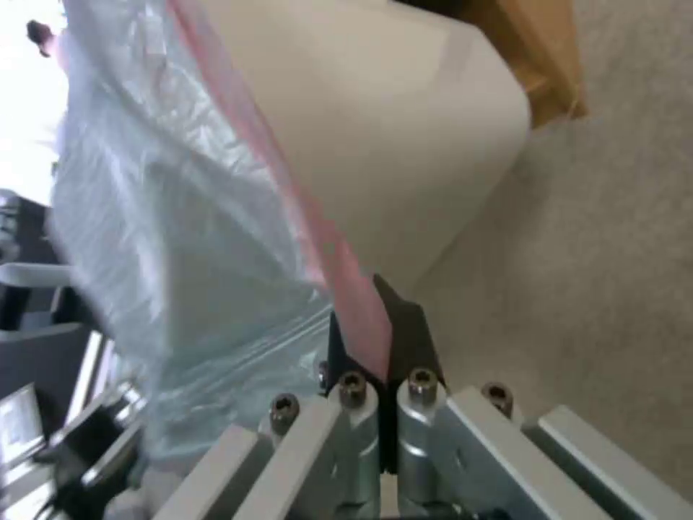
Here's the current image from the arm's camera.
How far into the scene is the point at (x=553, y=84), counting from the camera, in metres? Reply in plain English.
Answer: About 0.426 metres.
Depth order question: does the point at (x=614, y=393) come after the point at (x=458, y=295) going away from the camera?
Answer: no
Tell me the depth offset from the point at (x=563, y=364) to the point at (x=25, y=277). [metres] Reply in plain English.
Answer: By about 1.235 metres.
